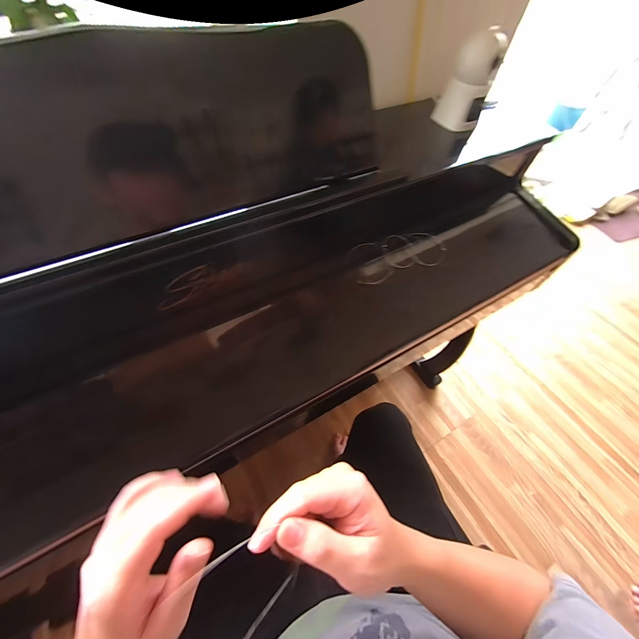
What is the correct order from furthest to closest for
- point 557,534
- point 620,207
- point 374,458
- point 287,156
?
point 620,207 > point 287,156 > point 557,534 > point 374,458

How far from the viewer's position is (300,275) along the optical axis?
1.667ft

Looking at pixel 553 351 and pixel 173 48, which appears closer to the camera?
pixel 173 48

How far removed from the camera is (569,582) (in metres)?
0.281

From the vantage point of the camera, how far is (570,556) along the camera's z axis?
0.915 m

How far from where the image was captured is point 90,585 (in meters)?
0.176

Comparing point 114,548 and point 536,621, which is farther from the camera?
point 536,621

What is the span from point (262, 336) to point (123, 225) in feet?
2.639

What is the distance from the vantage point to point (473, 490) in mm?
1009

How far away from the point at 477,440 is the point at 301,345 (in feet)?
2.898

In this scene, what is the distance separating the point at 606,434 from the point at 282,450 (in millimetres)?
1257

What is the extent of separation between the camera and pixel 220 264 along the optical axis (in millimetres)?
373

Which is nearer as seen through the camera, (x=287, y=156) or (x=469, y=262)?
(x=469, y=262)

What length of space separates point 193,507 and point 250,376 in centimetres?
129.0

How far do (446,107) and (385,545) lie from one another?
0.656 m

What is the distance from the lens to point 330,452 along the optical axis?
1052 mm

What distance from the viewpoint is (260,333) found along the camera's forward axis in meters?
1.440

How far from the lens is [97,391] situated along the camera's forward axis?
1.266 metres

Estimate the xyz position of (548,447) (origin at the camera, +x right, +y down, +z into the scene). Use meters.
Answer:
(0.873, 0.489, 1.087)

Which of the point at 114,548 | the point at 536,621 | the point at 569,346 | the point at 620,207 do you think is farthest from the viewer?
the point at 620,207

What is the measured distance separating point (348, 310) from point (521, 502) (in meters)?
0.996

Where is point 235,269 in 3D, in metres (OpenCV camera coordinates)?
(-0.114, -0.068, 0.389)

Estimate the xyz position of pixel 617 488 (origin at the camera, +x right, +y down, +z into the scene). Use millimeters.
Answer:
(1063, 603, 1018)
